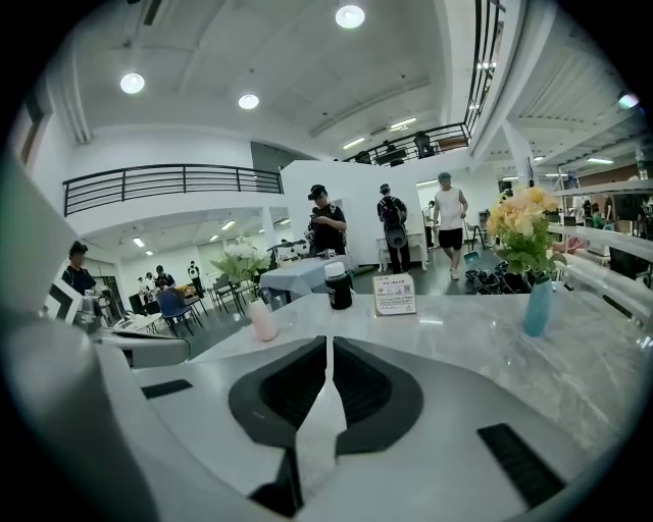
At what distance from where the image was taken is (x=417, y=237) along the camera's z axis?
9.357ft

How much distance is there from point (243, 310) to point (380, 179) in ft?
13.136

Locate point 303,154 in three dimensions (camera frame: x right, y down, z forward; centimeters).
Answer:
(-110.3, -445.8, 546.0)

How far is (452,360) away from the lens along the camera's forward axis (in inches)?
8.51

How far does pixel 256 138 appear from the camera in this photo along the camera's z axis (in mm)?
3854

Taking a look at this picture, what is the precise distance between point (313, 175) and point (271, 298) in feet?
12.126

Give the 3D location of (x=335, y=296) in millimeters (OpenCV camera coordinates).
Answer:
(16, 113, 525)

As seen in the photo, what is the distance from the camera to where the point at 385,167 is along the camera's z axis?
3161mm

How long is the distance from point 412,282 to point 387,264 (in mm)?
3101

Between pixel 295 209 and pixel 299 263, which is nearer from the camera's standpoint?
pixel 299 263

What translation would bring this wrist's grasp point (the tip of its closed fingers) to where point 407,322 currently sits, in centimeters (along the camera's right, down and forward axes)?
(21.4, 10.6, 26.9)

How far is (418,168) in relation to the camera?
3.680 meters

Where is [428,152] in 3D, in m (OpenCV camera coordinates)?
(2.871, -3.290, 3.509)

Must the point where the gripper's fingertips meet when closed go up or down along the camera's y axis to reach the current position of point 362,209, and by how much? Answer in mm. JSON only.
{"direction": "up", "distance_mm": 1337}

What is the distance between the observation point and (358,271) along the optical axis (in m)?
3.527

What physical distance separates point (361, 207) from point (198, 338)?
410.3cm

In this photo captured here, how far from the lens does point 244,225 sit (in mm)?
4698

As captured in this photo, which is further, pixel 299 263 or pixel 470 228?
pixel 470 228

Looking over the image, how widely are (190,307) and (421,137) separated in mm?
7070

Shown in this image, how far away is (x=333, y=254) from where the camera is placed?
1.652 m

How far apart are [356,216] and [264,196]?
2860 mm

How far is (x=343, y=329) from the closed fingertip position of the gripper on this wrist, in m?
0.338

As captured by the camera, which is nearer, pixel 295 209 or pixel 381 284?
pixel 381 284

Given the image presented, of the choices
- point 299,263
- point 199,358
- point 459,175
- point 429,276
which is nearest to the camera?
point 199,358

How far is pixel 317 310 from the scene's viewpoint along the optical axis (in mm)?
567

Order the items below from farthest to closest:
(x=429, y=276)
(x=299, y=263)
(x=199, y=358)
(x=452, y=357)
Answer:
(x=429, y=276), (x=299, y=263), (x=199, y=358), (x=452, y=357)

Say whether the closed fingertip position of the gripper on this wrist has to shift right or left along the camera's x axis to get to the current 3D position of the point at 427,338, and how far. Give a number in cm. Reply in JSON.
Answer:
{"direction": "right", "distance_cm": 22.5}
